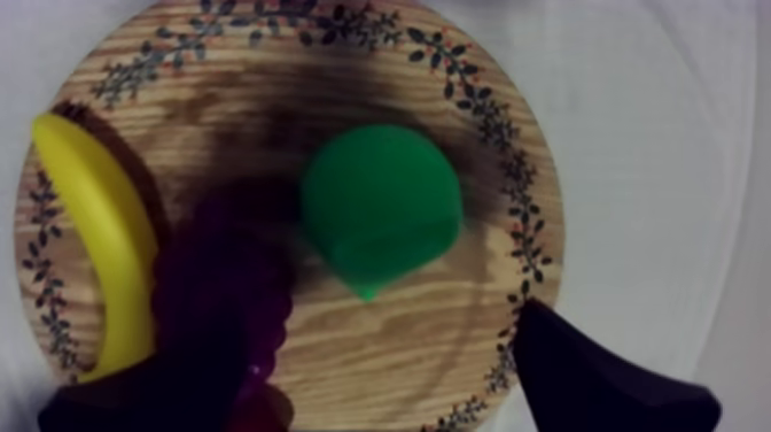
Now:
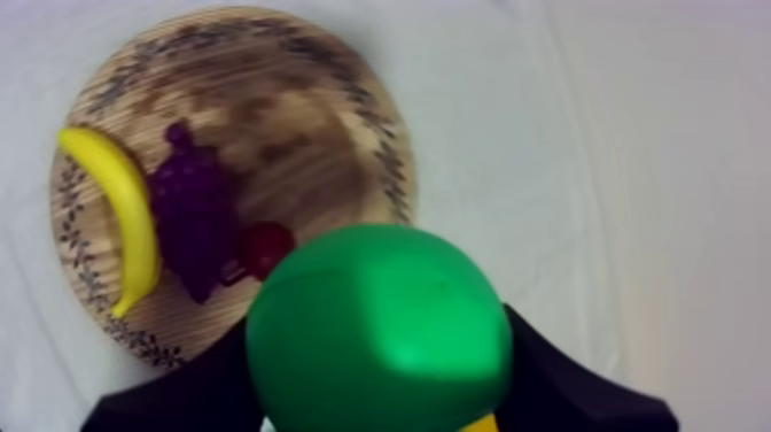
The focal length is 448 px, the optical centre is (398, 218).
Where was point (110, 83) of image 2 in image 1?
[141, 52]
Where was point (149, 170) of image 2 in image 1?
[170, 215]
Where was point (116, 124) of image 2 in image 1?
[134, 125]
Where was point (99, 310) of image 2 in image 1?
[62, 366]
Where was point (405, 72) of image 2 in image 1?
[592, 189]
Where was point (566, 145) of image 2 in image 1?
[702, 319]
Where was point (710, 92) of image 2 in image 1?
out of view
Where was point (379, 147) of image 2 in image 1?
[518, 289]
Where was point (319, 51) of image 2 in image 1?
[500, 121]
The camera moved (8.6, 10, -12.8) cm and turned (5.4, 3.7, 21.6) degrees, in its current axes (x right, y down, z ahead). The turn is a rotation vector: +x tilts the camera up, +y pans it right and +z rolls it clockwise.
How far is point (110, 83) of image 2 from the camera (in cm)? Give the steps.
In image 1: (141, 52)
Lens distortion: too large to triangulate
Depth: about 29.4 cm
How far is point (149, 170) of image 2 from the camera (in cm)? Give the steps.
In image 1: (170, 215)
Lens distortion: too large to triangulate
Depth: about 32.1 cm
